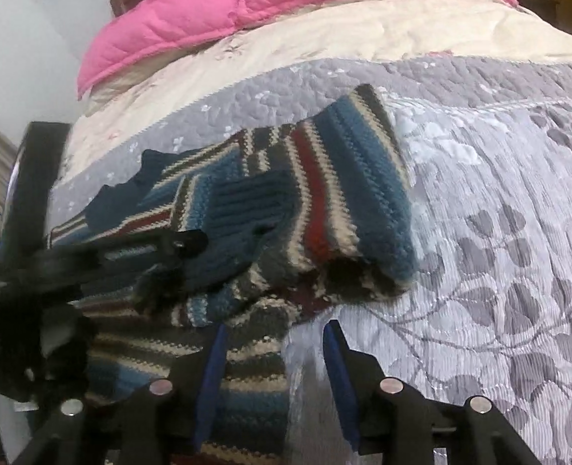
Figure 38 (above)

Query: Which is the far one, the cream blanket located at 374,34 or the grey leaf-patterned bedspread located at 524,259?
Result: the cream blanket
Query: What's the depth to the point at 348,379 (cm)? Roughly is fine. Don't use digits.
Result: eight centimetres
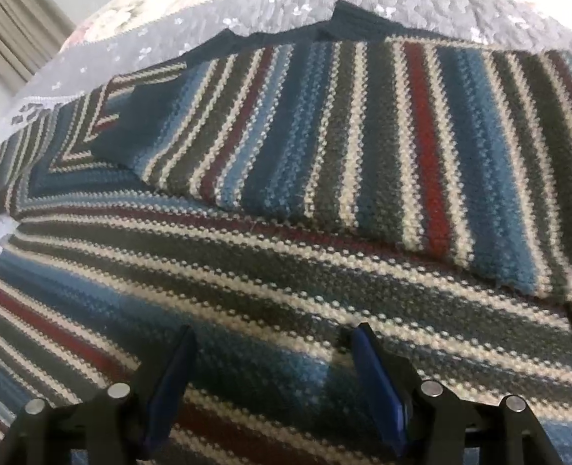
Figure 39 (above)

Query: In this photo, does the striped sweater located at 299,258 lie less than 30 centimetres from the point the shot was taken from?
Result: yes
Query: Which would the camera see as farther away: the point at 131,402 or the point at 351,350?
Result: the point at 351,350
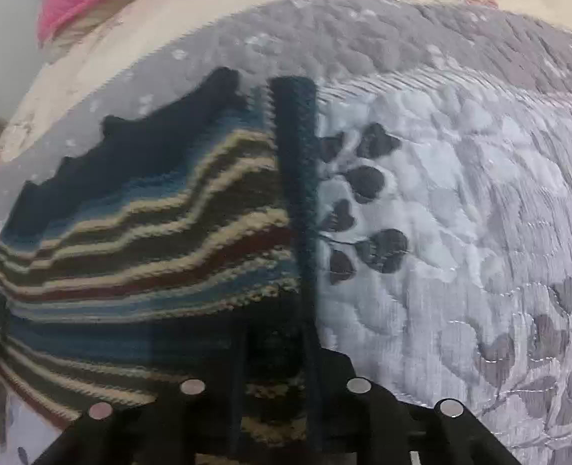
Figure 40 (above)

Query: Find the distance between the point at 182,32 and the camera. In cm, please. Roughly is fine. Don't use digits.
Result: thirty centimetres
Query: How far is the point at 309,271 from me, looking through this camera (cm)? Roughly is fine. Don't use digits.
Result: fifteen centimetres
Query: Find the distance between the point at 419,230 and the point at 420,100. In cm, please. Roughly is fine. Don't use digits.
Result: eight centimetres
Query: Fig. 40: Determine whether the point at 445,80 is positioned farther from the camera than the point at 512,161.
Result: yes
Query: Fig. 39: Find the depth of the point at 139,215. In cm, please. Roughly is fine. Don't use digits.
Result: eighteen centimetres
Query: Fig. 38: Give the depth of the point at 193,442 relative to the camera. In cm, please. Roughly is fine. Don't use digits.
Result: six centimetres
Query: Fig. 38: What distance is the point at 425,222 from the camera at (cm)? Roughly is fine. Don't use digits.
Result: seventeen centimetres
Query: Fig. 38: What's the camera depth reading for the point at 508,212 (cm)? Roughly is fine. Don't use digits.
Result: fifteen centimetres
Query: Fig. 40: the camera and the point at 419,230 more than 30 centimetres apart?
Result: no
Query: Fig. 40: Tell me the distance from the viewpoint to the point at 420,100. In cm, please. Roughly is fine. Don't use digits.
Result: fifteen centimetres
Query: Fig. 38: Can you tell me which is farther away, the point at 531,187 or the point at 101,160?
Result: the point at 101,160
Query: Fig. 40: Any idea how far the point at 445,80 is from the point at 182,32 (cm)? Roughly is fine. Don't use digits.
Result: thirty-one centimetres
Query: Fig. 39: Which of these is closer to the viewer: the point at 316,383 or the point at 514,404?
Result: the point at 514,404
